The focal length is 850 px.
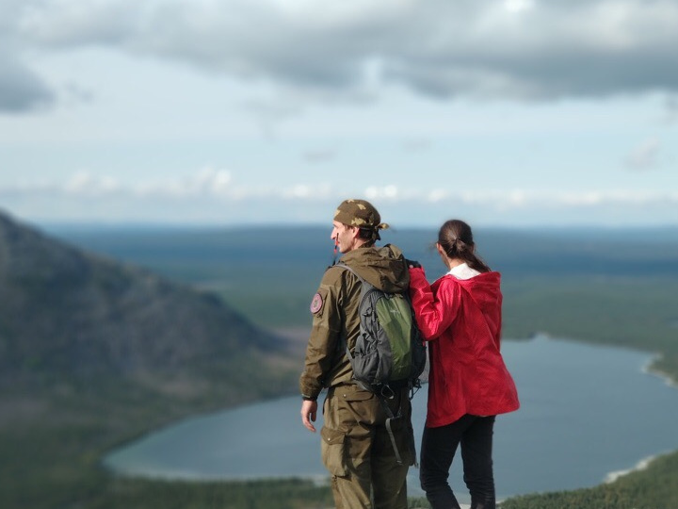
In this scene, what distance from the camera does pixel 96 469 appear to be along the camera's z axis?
65.9 meters

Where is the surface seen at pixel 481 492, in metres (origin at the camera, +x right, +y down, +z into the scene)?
(1.84, 3.06, 10.91)

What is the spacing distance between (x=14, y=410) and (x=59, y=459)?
515cm

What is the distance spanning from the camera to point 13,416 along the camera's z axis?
5218 centimetres

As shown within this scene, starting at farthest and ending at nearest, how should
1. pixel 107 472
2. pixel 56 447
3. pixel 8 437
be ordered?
pixel 107 472 > pixel 56 447 > pixel 8 437

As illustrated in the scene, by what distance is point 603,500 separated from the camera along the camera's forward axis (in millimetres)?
14962

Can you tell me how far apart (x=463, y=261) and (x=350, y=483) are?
3.04 meters

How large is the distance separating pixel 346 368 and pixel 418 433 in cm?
352

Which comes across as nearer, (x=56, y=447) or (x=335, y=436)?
(x=335, y=436)

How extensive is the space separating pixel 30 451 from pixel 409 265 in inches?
1608

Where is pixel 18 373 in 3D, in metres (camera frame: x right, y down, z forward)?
(-26.61, 9.90, 70.96)

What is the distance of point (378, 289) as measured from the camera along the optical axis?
9822 mm

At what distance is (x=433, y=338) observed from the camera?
1038cm

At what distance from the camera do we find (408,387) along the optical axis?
402 inches

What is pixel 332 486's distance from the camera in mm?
10518

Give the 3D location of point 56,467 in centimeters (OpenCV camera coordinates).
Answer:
(-1609, 1218, 4874)

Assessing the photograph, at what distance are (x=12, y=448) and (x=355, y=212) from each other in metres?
38.0

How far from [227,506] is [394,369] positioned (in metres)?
59.2

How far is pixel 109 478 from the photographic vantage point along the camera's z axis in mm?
66056

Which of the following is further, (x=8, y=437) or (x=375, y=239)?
(x=8, y=437)

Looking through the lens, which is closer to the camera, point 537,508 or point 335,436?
point 335,436

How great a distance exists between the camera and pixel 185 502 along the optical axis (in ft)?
228

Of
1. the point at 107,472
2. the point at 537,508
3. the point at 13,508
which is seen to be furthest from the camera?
the point at 107,472
